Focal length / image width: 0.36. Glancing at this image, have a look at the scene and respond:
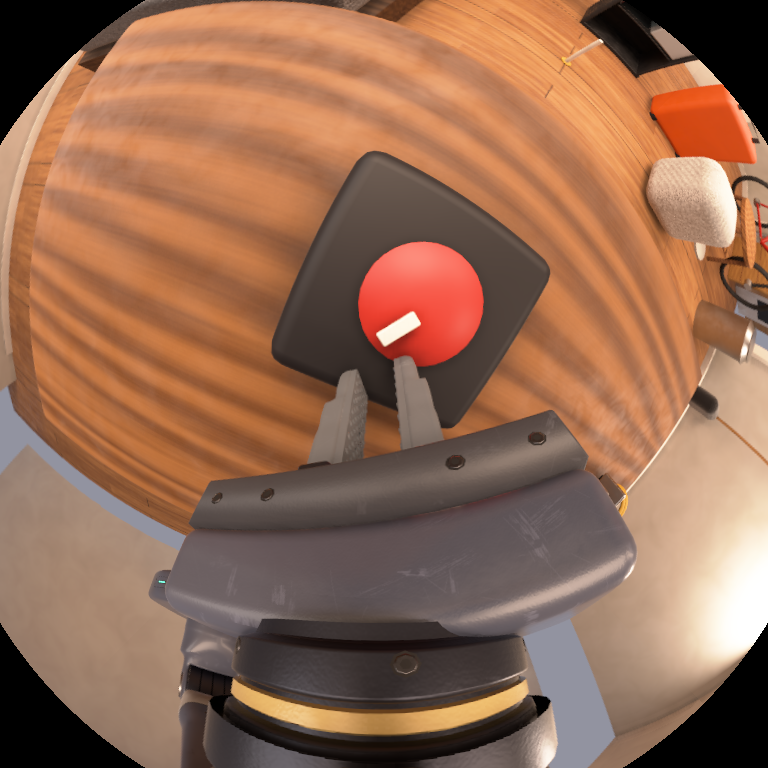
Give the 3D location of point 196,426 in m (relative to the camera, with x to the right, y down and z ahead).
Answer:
(-0.183, 0.041, 0.220)

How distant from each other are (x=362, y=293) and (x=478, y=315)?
6.5cm

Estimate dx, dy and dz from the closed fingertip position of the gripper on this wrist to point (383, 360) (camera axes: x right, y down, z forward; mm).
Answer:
(2, -10, 0)

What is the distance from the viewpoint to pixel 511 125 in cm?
12.8

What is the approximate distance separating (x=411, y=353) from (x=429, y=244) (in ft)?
0.20

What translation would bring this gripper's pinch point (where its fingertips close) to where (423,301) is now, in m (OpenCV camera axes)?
(0.022, -0.038, -0.024)

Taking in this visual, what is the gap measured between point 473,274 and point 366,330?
0.07m

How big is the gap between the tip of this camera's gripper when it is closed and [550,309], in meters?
0.17

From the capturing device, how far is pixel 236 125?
0.11 metres

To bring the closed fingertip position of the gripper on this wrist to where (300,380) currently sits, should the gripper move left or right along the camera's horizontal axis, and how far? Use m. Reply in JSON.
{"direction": "left", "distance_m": 0.064}

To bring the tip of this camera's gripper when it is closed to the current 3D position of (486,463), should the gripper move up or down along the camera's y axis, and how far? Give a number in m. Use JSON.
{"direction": "down", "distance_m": 0.021}

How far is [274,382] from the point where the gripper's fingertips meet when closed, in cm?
10.2

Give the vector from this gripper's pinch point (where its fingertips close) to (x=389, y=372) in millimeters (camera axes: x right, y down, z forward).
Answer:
(5, -4, 4)

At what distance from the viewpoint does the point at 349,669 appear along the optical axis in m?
0.02

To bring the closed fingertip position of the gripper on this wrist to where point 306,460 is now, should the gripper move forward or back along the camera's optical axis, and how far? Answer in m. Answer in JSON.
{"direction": "forward", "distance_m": 0.092}

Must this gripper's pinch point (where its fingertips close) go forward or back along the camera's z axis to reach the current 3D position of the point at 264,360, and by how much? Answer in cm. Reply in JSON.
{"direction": "forward", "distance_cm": 4.4}

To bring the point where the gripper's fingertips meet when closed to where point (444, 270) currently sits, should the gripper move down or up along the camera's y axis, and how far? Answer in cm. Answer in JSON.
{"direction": "up", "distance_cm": 5.4}

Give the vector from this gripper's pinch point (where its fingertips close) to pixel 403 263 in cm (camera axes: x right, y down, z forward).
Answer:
(1.2, -5.6, -3.1)

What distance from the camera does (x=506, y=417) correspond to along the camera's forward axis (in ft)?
0.82

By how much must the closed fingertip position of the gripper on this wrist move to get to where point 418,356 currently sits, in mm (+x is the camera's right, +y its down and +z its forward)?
(21, -12, -7)
